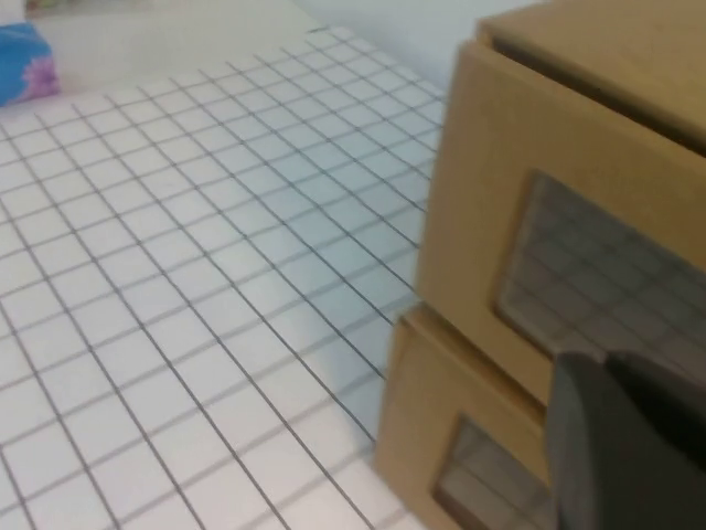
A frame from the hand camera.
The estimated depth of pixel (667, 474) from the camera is 76 mm.
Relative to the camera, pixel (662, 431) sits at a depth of 91 mm.
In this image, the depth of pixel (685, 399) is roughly 95 mm.
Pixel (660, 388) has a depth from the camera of 99 mm.
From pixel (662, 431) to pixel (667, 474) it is 16 mm.
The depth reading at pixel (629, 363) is 108 mm.
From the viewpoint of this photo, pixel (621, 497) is 72 mm away.
